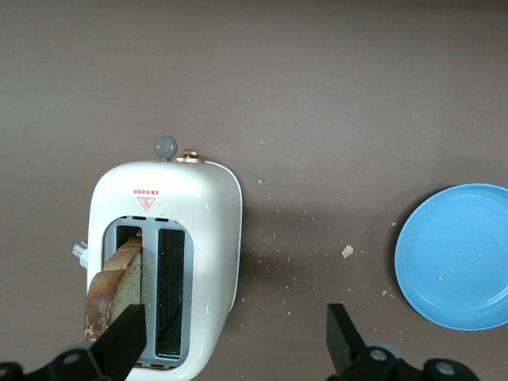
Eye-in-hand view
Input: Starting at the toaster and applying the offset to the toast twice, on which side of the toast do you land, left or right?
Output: left
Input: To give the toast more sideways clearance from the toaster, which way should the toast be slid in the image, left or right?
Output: left
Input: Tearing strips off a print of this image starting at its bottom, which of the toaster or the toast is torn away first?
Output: the toast
